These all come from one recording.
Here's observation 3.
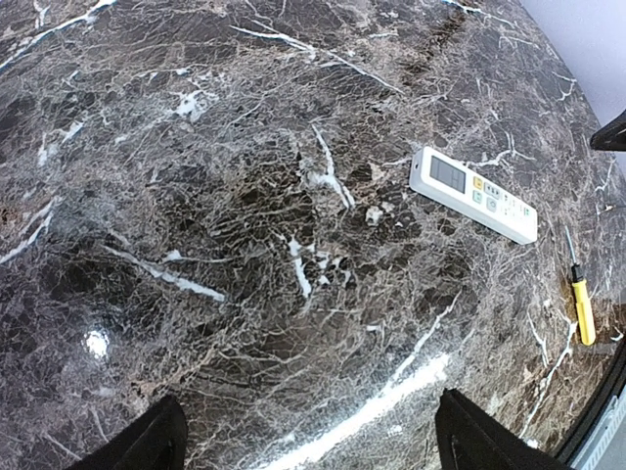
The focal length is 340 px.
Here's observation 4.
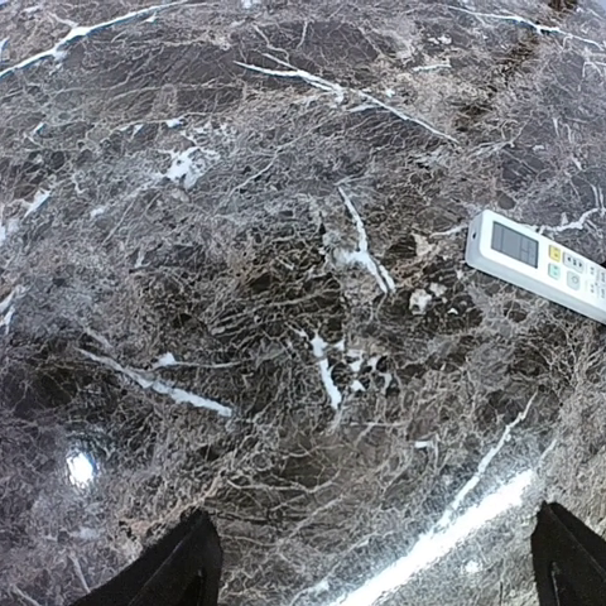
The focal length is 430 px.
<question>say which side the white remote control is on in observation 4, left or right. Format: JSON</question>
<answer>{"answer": "right"}</answer>
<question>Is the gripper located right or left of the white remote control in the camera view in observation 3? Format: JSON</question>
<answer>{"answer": "left"}</answer>
